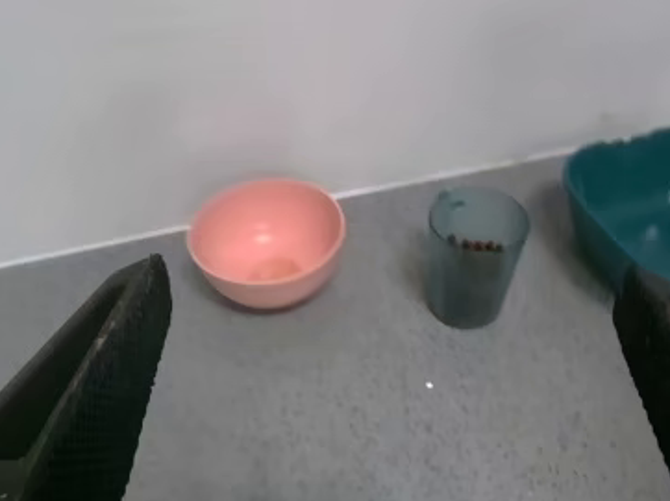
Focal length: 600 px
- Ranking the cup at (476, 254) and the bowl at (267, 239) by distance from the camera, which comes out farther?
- the bowl
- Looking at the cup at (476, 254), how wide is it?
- 7.5 cm
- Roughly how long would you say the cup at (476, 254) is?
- 12.8 cm
